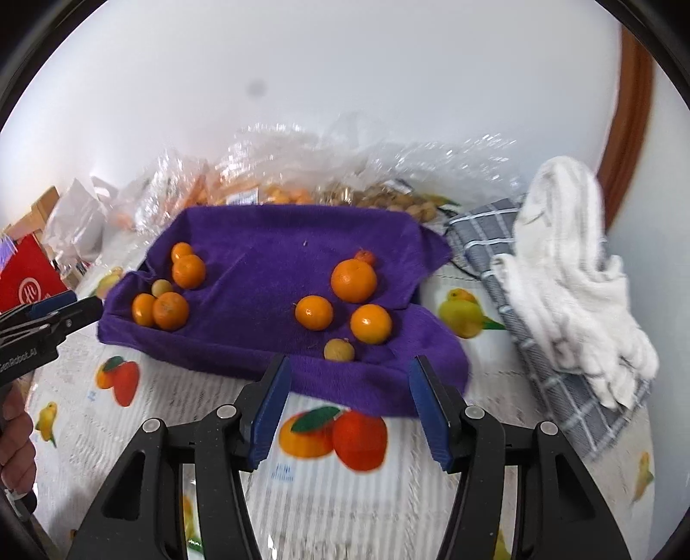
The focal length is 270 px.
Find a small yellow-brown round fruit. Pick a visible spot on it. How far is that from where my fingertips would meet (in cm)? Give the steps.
Where the fingertips would meet: pixel (352, 366), depth ≈ 12.9 cm
Small yellow-brown round fruit: pixel (340, 350), depth ≈ 20.6 cm
Ahead = object depth − fingertip depth = 20.6 − 12.9 = 7.7 cm
Right of the fingertips ≈ -0.9 cm
Down from the fingertips ≈ 0.9 cm
Straight-line distance = √(ahead² + right² + down²) = √(7.7² + (-0.9)² + 0.9²) = 7.8 cm
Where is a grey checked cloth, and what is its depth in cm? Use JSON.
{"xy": [533, 357], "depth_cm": 19.2}
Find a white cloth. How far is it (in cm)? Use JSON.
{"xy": [574, 276], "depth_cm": 17.7}
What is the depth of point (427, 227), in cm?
31.3
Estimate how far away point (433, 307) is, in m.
0.261
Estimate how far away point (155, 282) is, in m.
0.249
